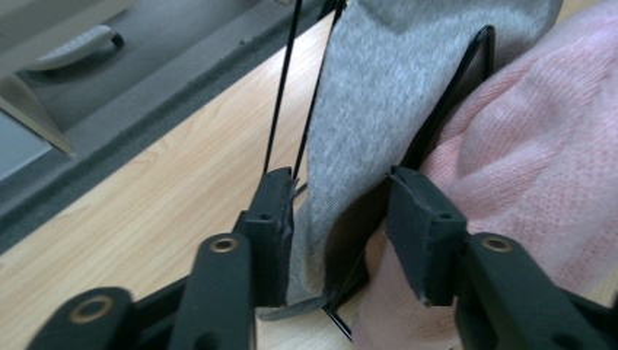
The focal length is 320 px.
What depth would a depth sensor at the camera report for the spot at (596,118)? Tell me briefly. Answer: Around 2.7 inches.
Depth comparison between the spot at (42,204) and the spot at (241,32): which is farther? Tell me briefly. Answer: the spot at (241,32)
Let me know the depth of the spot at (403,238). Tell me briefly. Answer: Approximately 3.5 inches.
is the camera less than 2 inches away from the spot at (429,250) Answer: nope
